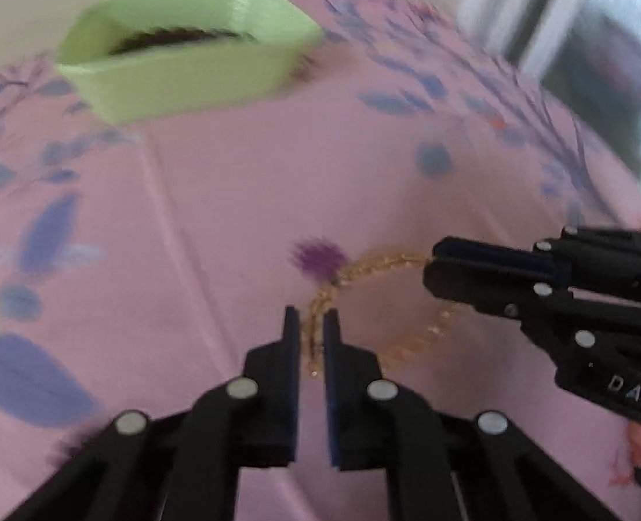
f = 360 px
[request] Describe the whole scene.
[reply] A black two-fingered gripper reaches in from the bottom over a pink cloth printed with leaves and branches, and another black gripper comes in from the right. Between them is a gold-coloured beaded loop. A light green container with something dark in it sits at the upper left.
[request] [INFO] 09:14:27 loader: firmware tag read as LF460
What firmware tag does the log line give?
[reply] LF460
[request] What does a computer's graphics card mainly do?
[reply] It produces the images that are shown on the screen.
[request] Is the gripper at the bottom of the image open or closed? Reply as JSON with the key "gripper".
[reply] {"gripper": "open"}
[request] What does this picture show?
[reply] Two black robot grippers are at a gold-coloured beaded loop above a pink patterned cloth, with a light green container behind.
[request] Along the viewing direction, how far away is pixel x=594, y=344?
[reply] 8.1cm
